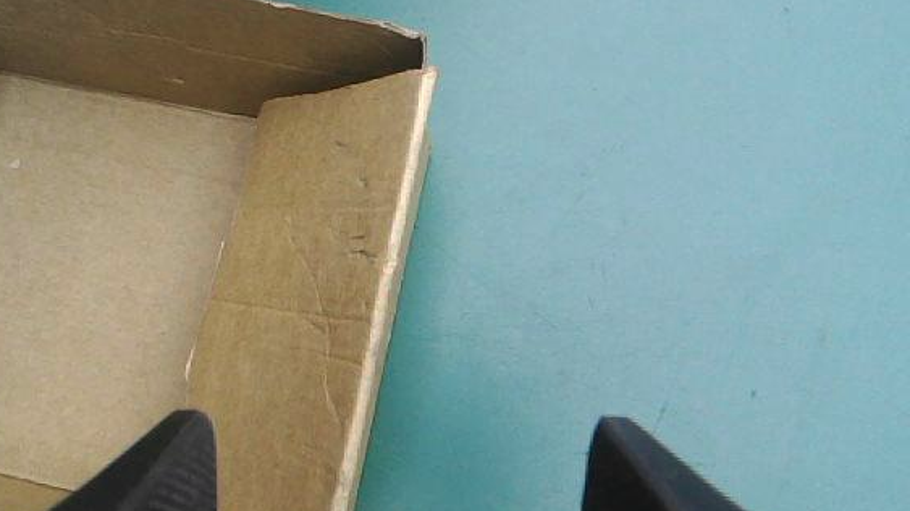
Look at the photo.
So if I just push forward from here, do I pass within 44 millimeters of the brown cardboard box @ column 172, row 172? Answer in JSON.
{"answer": false}
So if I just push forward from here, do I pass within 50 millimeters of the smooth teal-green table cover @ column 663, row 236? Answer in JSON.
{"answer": false}
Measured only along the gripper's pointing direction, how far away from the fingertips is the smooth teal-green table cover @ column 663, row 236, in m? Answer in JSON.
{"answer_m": 0.22}
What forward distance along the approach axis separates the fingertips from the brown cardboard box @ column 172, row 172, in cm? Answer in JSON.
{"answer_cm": 25}
